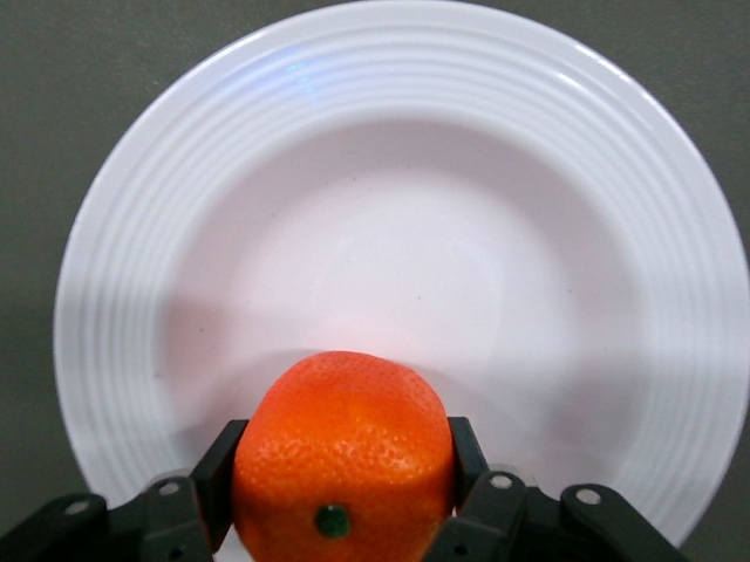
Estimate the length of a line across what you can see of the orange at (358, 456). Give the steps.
Physical size ≈ 6.2 cm
Edge pixels: (234, 456), (458, 456)
Apparent size = 458 − 234 = 224 px
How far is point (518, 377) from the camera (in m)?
0.169
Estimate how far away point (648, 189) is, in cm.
14.0
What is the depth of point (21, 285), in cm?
17.6
